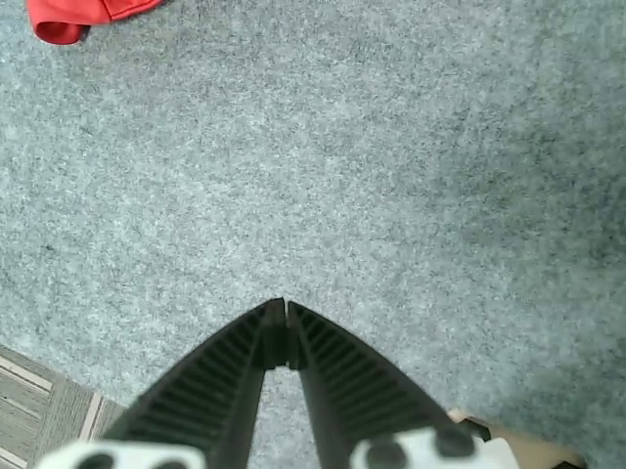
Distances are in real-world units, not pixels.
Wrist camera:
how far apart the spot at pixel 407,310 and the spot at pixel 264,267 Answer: ~3.4 in.
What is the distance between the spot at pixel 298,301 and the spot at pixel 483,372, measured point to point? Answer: ~4.3 in.
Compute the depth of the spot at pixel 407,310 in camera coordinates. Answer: ~9.7 in.
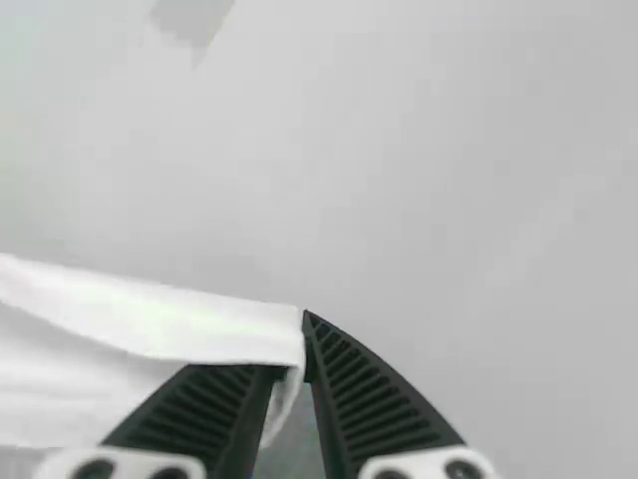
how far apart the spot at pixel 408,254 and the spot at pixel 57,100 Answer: ~14.1 in.
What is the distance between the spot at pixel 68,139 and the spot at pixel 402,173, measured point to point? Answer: ~12.6 in.
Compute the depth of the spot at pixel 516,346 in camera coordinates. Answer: ~17.2 in.
